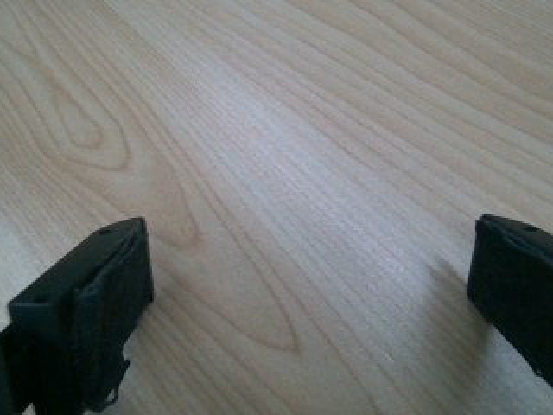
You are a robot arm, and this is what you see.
**Question:** If I'm looking through this camera, how far away is the surface at x=336, y=185?
**Answer:** ~11.5cm

**Question:** Which of the surface at x=396, y=97 and the surface at x=166, y=343 is the camera farther from?
**Answer:** the surface at x=396, y=97

**Question:** camera to the surface at x=540, y=125 distance pls
**Answer:** ~12.7cm

**Question:** What's the depth of the surface at x=108, y=248 in this frame?
**Answer:** ~6.9cm

**Question:** How far away from the viewer does the surface at x=375, y=76 sit?
**Answer:** ~13.8cm

**Question:** What's the camera depth reading for the surface at x=330, y=154?
**Answer:** ~12.1cm

**Question:** What distance is there between the surface at x=375, y=76 and the surface at x=336, y=185?
**Answer:** ~5.0cm

